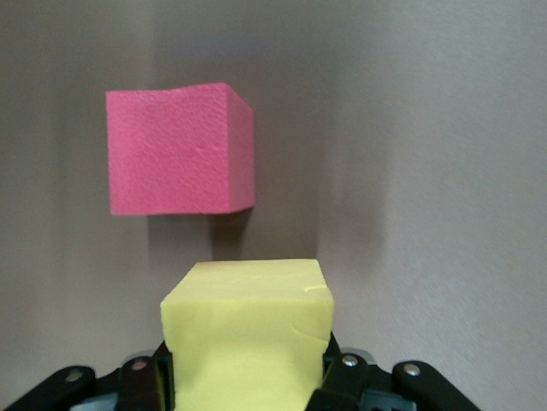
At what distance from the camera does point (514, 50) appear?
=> 16.7 centimeters.
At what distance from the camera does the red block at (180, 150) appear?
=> 15.1 centimeters.
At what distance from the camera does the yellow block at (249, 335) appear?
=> 11.7 centimeters.
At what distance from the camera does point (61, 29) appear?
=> 23.4 centimeters.
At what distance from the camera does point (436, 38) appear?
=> 17.6 centimeters.
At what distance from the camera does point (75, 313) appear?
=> 24.5 centimeters.
